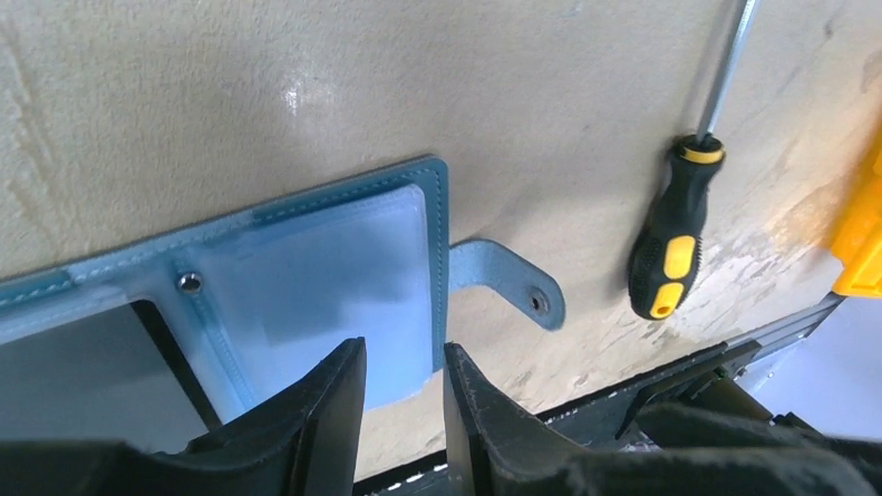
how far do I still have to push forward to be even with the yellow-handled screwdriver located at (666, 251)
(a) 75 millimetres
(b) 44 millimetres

(a)

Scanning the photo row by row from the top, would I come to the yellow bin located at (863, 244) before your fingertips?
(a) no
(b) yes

(b)

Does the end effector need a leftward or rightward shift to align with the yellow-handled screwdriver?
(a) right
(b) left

(a)

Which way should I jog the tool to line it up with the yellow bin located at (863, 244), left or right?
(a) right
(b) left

(a)

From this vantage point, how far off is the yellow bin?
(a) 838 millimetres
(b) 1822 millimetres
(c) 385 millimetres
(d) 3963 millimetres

(c)

